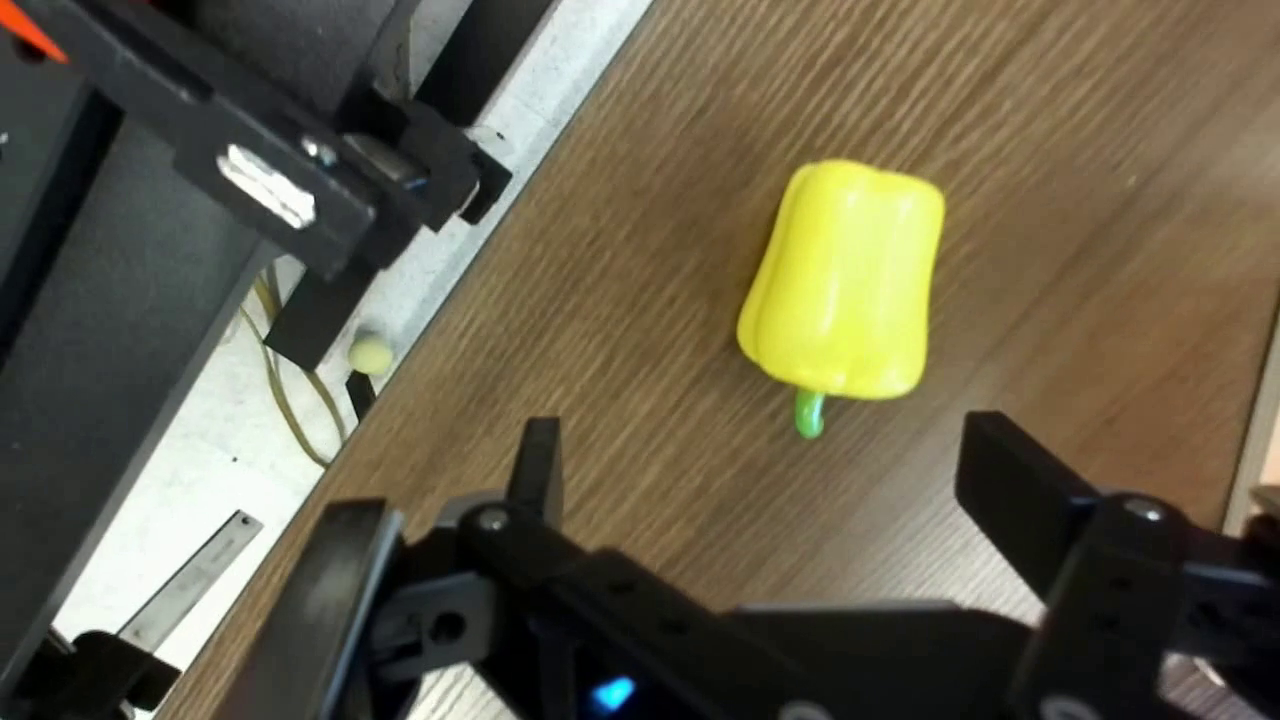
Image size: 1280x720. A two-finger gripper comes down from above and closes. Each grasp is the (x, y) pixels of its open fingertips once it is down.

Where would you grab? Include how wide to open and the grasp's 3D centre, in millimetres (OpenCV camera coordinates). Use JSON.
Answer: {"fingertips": [[725, 244], [948, 297]], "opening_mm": 69, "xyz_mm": [58, -27, 215]}

